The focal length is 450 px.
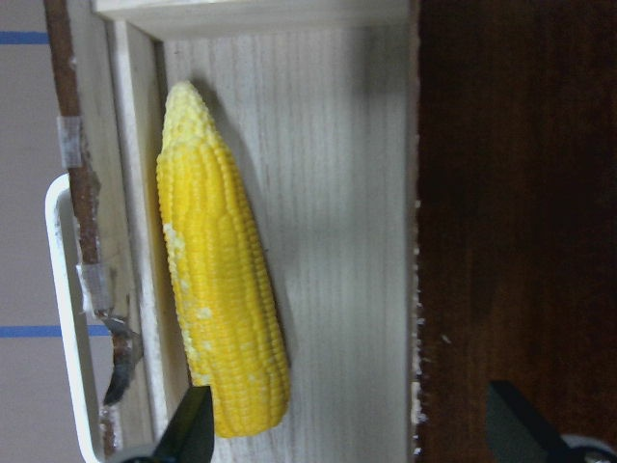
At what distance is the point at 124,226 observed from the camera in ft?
0.701

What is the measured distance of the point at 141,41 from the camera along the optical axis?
22.2cm

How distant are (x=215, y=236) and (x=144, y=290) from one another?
0.153 ft

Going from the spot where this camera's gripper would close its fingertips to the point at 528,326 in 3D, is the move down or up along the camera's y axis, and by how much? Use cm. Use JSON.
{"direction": "up", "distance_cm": 2.0}

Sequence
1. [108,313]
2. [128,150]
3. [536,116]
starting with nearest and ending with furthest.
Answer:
1. [536,116]
2. [108,313]
3. [128,150]

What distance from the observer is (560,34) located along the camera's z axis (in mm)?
164

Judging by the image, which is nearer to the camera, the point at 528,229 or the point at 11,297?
the point at 528,229

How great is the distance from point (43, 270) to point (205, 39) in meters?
0.257

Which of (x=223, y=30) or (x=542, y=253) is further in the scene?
(x=223, y=30)

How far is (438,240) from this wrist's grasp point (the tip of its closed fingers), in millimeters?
67

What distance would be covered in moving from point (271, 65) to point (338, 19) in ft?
0.142

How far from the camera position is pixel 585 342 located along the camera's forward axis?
0.593 feet

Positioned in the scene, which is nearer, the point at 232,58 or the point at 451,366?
the point at 451,366

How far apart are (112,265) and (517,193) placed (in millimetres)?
172

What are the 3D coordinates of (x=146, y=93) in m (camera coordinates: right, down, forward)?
(-0.083, -0.071, 0.225)

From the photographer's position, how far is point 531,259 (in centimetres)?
17.5

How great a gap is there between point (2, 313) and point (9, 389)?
68mm

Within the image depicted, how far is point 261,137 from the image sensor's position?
0.252 metres

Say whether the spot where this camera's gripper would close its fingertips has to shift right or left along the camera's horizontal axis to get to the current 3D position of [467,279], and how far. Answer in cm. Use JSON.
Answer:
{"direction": "right", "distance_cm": 4.9}

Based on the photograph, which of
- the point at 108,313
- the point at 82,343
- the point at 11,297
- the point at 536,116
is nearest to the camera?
the point at 536,116

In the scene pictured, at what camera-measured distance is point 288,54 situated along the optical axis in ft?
0.805

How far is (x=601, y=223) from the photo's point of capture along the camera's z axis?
17.5 cm

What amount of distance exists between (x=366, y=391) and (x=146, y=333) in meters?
0.137

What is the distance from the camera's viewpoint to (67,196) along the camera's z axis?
22.4 centimetres

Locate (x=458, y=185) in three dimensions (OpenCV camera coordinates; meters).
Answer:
(0.056, -0.018, 0.170)

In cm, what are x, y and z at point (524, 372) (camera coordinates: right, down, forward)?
(8.7, 5.7, 18.1)

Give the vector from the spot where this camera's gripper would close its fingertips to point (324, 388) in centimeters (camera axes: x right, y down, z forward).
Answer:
(-0.4, 3.9, 11.7)
